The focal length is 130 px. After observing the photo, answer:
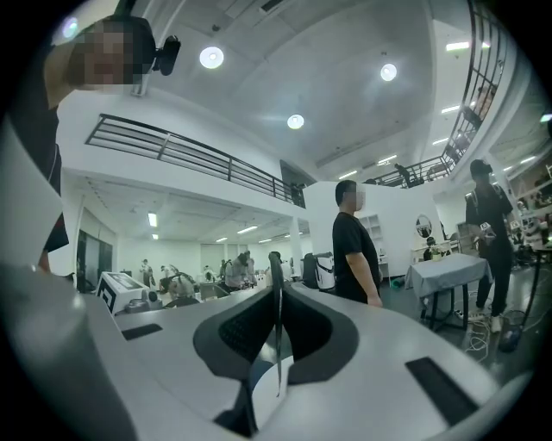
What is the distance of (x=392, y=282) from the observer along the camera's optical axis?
271.9 cm

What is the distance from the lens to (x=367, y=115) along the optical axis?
4281 millimetres

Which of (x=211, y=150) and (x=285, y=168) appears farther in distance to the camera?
(x=285, y=168)

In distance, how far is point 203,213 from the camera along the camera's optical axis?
3673mm

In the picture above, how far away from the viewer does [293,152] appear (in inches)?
246.32

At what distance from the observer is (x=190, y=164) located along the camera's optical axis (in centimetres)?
250.6

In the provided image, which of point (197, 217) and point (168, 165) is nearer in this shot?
point (168, 165)

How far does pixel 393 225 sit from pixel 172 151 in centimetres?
621.9

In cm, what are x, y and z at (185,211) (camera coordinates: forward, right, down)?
(336.9, -274.1, -37.2)

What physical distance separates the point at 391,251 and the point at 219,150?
5.74 m

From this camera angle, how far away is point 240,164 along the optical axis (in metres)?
3.66

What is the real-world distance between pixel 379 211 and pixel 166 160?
5.89m

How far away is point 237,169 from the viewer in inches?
139.81

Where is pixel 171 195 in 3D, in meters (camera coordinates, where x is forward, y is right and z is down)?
(2.473, -2.450, -0.666)

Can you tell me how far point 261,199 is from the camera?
11.728 ft

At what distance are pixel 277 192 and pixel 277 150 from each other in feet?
7.46

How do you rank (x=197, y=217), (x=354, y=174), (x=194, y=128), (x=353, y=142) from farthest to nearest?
1. (x=354, y=174)
2. (x=353, y=142)
3. (x=197, y=217)
4. (x=194, y=128)

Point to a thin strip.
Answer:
(276, 293)
